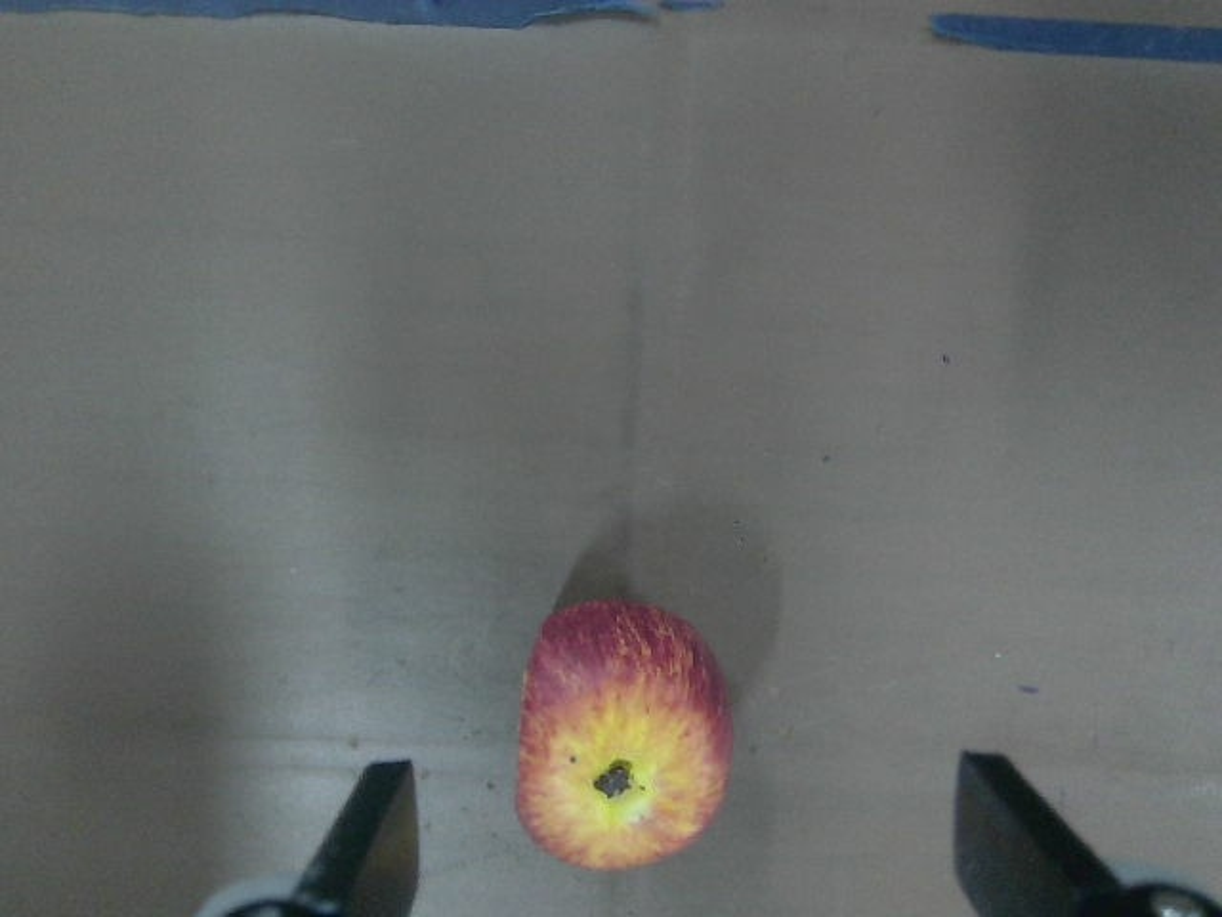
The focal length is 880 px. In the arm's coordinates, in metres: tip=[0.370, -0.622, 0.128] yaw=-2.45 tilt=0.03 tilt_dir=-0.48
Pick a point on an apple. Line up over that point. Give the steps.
Apple: pixel (625, 736)
Where the gripper would land: (665, 660)
Gap right in the picture ≈ -0.010 m
Gap up in the picture ≈ -0.017 m
Picture right, in the arm's axes = (cos(yaw), sin(yaw)) = (cos(-2.45), sin(-2.45)) = (-0.770, -0.638)
Picture up, in the arm's axes = (-sin(yaw), cos(yaw)) = (0.638, -0.770)
Move = gap right · picture right + gap up · picture up = -0.010 · (-0.770, -0.638) + (-0.017) · (0.638, -0.770) = (-0.003, 0.019) m
Goal = tip + move = (0.370, -0.622) + (-0.003, 0.019) = (0.367, -0.603) m
Distance to move = √((-0.003)² + 0.019²) = 0.019 m
Lined up already (within 0.02 m)? 0.019 < 0.02, so yes
